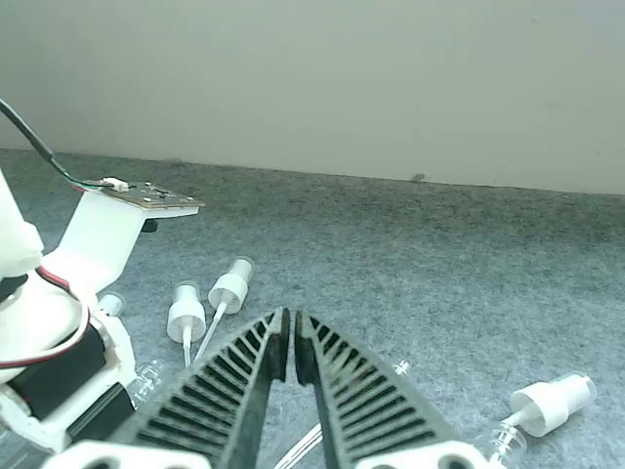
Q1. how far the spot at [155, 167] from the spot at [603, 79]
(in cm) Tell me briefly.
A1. The real-world distance between the spot at [155, 167] and the spot at [603, 79] is approximately 44.1 cm.

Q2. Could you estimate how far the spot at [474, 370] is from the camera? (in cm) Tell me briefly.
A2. Relative to the camera, the spot at [474, 370] sits at a depth of 26.0 cm.

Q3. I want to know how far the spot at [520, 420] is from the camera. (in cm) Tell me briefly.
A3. The distance from the camera to the spot at [520, 420] is 22.8 cm.

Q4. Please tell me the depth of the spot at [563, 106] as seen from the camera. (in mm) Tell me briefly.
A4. From the lens, the spot at [563, 106] is about 395 mm away.

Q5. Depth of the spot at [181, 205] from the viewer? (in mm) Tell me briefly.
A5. Measured from the camera, the spot at [181, 205] is 203 mm away.

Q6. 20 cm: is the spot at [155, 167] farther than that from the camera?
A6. Yes.

